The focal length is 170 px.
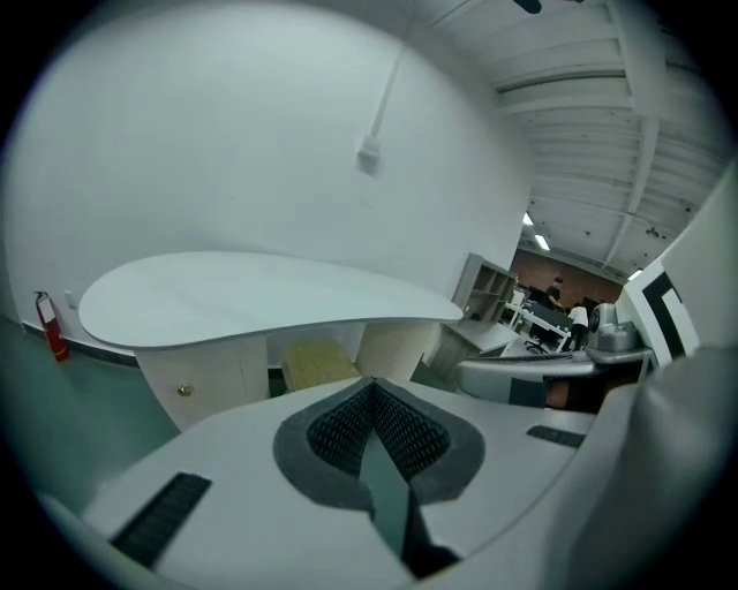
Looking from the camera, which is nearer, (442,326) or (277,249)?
(277,249)

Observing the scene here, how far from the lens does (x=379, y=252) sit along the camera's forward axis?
858 mm

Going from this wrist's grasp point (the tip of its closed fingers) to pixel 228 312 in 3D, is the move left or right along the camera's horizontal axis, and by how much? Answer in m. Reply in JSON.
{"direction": "left", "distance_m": 0.240}

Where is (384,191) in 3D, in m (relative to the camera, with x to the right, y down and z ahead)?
(0.055, -0.476, 0.735)

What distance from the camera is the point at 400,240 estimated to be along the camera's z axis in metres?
0.881

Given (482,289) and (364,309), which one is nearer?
(364,309)

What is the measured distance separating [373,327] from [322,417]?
60.3 centimetres

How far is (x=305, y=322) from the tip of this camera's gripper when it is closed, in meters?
0.207

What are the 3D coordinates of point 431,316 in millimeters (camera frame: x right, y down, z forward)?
(162, 60, 461)

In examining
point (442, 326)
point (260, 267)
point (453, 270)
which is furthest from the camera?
point (442, 326)

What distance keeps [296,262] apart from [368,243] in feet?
1.129

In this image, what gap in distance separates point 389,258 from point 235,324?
772 mm

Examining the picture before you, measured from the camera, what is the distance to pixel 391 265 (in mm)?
918

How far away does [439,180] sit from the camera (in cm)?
82.5

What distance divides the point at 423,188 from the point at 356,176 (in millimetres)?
371

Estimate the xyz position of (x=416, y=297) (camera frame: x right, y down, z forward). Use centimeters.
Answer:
(15.6, 1.2, 60.2)

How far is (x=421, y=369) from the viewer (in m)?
1.341

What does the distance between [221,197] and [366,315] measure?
678mm

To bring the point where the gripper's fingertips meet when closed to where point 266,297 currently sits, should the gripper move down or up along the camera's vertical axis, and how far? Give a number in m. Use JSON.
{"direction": "up", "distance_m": 0.047}

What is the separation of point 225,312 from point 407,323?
0.503m

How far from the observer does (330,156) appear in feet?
1.890

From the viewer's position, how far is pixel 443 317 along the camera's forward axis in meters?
0.480

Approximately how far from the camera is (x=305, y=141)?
0.511 metres

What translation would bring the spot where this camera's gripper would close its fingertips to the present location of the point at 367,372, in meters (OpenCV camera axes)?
(-0.031, 0.284, 0.601)

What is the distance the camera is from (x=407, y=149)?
68.2 centimetres

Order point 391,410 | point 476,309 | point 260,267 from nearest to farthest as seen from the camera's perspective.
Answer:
point 391,410 < point 260,267 < point 476,309

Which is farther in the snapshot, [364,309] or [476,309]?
[476,309]
